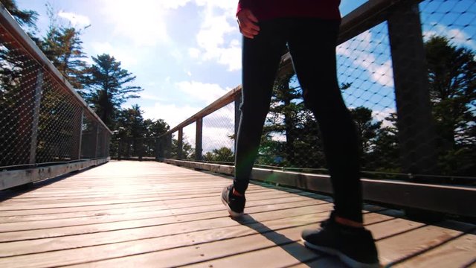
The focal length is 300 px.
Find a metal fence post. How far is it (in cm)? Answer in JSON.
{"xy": [36, 116], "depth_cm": 294.4}
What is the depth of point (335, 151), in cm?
123.6
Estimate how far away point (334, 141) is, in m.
1.242
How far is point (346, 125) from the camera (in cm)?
124.7
